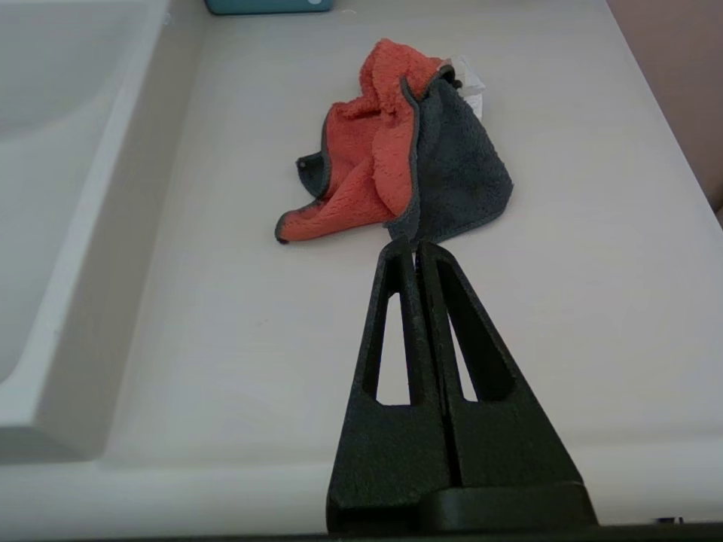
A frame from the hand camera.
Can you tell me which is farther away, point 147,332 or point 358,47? point 358,47
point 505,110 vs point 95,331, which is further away point 505,110
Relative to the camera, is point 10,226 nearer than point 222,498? no
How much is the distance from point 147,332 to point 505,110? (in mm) about 299mm
